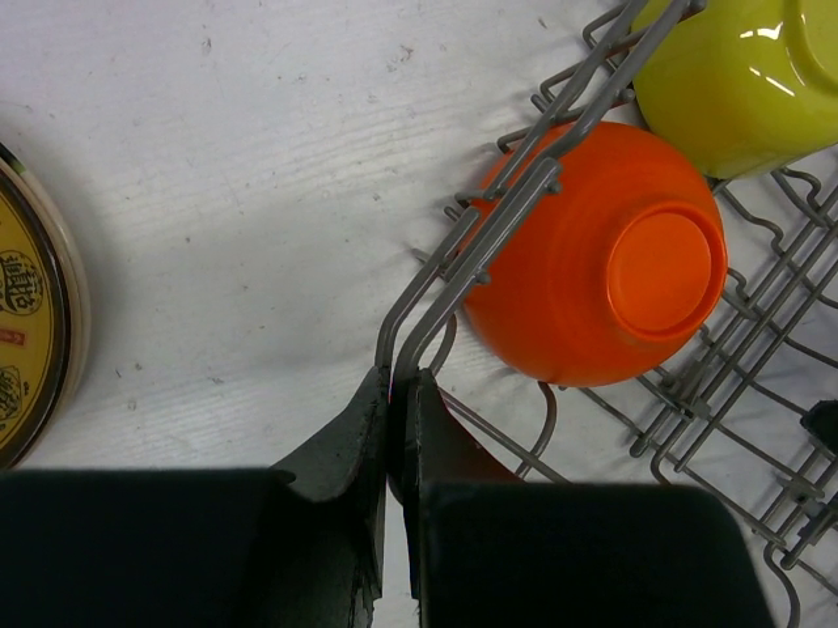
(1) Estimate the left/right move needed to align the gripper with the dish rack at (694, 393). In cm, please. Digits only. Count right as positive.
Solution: 14.5
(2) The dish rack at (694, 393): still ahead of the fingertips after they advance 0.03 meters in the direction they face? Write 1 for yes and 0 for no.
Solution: 1
